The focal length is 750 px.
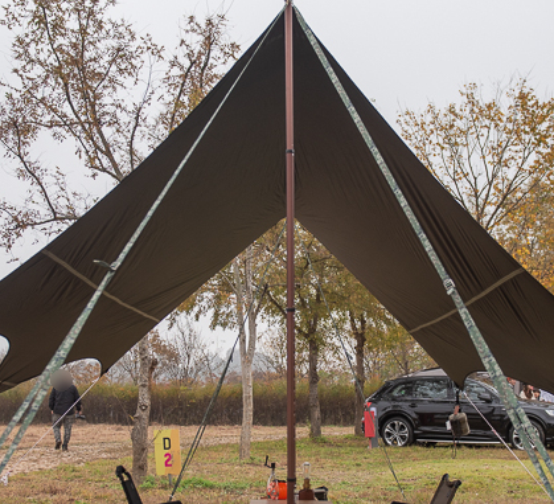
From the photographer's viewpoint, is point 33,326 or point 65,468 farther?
point 65,468

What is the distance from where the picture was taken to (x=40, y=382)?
3543 mm

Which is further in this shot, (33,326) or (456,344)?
(456,344)

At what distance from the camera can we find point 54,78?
10.8m

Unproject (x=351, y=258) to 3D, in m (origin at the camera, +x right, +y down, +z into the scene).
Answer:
(0.67, 0.06, 6.82)

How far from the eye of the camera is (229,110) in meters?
5.08

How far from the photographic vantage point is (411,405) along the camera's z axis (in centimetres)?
1740

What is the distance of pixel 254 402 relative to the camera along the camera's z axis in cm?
2834

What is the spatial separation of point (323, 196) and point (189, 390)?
23.3 meters

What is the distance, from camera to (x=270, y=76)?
200 inches

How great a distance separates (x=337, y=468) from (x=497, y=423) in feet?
18.3

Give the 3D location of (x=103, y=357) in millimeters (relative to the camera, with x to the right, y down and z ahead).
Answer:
(-1561, 956, 6764)

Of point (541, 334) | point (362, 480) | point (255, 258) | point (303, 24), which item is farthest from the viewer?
point (255, 258)

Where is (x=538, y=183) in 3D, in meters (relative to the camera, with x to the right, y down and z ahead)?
(6.18, -1.62, 17.70)

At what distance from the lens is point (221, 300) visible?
53.4 ft

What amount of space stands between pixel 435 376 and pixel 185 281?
1282 cm

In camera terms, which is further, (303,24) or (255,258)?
(255,258)

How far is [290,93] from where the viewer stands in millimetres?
4398

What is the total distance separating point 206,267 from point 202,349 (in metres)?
35.7

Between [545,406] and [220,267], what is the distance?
12780mm

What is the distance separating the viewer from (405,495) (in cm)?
922

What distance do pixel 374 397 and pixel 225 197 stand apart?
12.8 meters

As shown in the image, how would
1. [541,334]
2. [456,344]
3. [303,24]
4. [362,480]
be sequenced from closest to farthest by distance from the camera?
[303,24], [541,334], [456,344], [362,480]
